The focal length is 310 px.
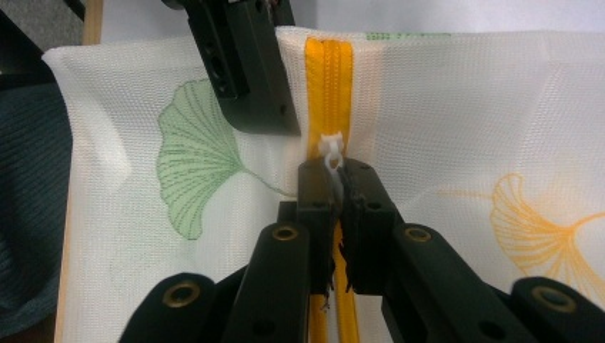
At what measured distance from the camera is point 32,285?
16.4 cm

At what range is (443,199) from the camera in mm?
124

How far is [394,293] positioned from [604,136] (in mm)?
123

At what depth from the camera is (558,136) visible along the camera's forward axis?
125 millimetres

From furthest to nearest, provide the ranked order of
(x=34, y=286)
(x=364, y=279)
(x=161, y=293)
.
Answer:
1. (x=34, y=286)
2. (x=364, y=279)
3. (x=161, y=293)

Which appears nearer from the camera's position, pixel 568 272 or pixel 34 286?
pixel 568 272

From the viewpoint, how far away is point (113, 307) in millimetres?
113

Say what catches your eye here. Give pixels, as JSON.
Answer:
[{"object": "orange zipper", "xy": [328, 79]}]

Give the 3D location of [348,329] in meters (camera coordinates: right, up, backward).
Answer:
(0.014, -0.049, -0.096)

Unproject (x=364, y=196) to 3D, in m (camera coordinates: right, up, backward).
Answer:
(0.016, -0.006, -0.077)

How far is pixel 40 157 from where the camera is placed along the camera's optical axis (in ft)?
0.605

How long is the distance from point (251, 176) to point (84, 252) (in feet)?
0.229

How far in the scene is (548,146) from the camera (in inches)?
4.92

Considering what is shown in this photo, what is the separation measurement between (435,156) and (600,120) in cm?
7.0

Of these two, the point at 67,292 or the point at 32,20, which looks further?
the point at 32,20

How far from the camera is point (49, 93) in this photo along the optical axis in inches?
8.10

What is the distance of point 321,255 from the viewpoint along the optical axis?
7.5cm
